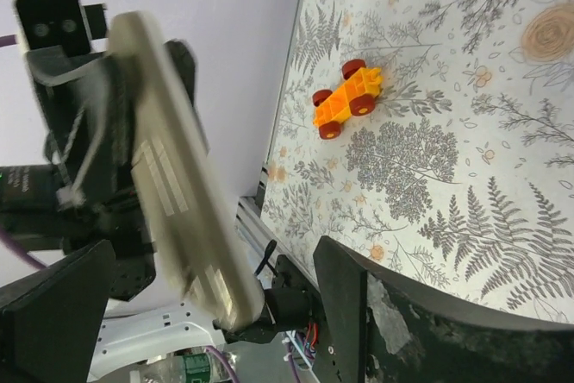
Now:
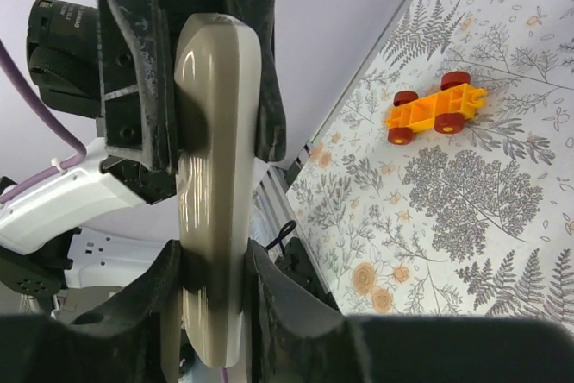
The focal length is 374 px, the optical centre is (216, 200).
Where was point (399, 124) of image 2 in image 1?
[325, 121]
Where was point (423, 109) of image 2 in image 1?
[338, 100]
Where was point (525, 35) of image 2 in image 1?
[391, 14]
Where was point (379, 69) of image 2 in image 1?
[296, 80]
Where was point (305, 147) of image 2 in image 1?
[263, 170]
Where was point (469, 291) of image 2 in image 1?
[435, 246]
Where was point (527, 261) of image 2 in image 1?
[468, 200]
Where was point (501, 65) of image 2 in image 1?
[383, 43]
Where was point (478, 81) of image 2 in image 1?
[373, 62]
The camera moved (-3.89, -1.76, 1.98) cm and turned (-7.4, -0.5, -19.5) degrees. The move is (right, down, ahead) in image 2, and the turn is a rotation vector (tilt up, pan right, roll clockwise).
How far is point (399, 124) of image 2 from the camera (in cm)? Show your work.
Same point in image 1: (325, 121)
Lens distortion: small
Without the rotation = (325, 121) rotated by (7.4, 0.5, 19.5) degrees = (361, 113)
Disparity in x = 361 - 399 = -38 px
Pixels from centre = 361 - 216 = 145 px
Depth = (focal length * move right - pixels from centre * move ahead) / disparity = (374 * (-3.89) - 145 * 1.98) / (-38) = (-1454.86 - 287.1) / (-38) = -1741.96 / (-38) = 45.8 cm
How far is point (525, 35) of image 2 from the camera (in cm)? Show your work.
Same point in image 1: (391, 14)
Lens distortion: small
Without the rotation = (391, 14) rotated by (7.4, 0.5, 19.5) degrees = (471, 26)
Disparity in x = 471 - 525 = -54 px
Pixels from centre = 471 - 216 = 255 px
Depth = (focal length * move right - pixels from centre * move ahead) / disparity = (374 * (-3.89) - 255 * 1.98) / (-54) = (-1454.86 - 504.9) / (-54) = -1959.76 / (-54) = 36.3 cm
